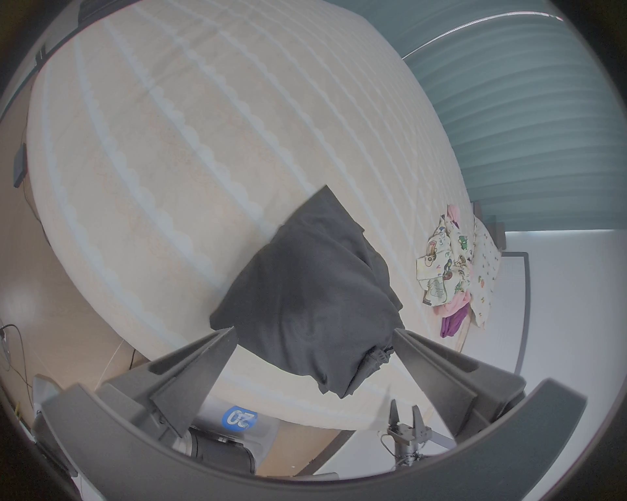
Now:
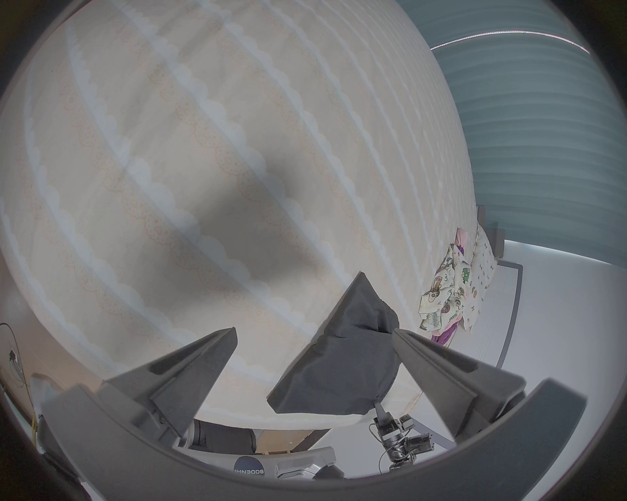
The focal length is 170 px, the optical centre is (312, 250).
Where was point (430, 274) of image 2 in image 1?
[422, 236]
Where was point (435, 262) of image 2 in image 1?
[425, 226]
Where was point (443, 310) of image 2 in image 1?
[445, 277]
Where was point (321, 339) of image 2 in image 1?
[281, 238]
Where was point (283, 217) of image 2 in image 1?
[247, 124]
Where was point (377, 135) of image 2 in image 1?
[333, 95]
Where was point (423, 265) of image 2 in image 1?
[409, 220]
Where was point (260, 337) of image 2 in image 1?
[213, 218]
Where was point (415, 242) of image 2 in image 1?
[392, 190]
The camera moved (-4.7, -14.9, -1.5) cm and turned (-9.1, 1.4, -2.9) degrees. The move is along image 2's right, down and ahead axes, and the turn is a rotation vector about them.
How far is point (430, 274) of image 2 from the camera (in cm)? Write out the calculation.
Match in image 1: (422, 236)
Lens distortion: too large to triangulate
Depth ~ 41.0 cm
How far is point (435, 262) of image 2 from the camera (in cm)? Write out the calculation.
Match in image 1: (425, 226)
Lens distortion: too large to triangulate
Depth ~ 41.8 cm
